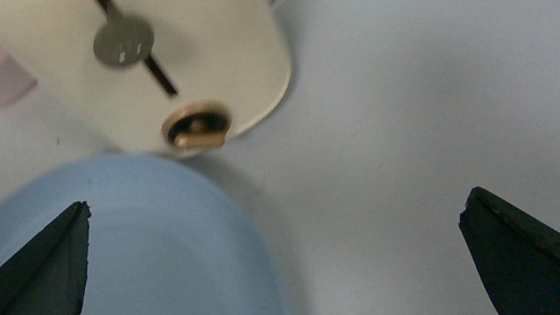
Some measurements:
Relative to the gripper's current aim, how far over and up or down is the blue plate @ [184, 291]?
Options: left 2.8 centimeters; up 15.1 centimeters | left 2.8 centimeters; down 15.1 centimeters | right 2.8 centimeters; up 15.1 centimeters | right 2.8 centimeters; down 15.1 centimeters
left 2.8 centimeters; down 15.1 centimeters

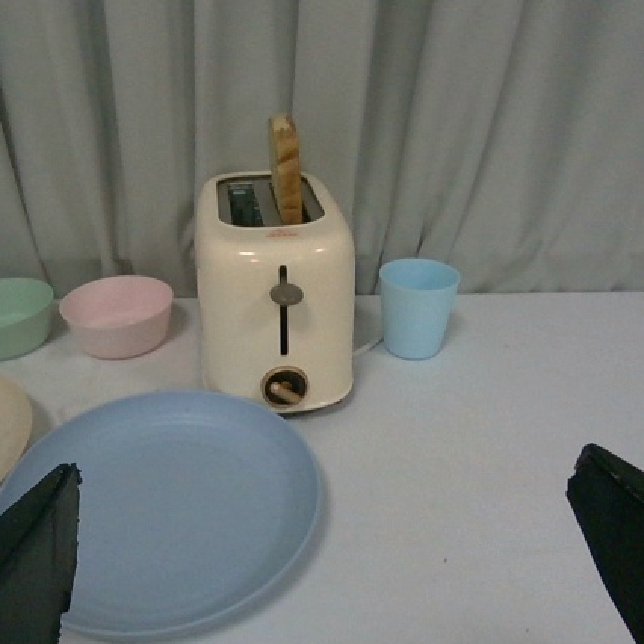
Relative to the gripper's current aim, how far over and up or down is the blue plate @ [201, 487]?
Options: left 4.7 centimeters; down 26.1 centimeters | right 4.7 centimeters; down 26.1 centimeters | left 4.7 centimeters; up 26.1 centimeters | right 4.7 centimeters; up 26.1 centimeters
left 4.7 centimeters; down 26.1 centimeters

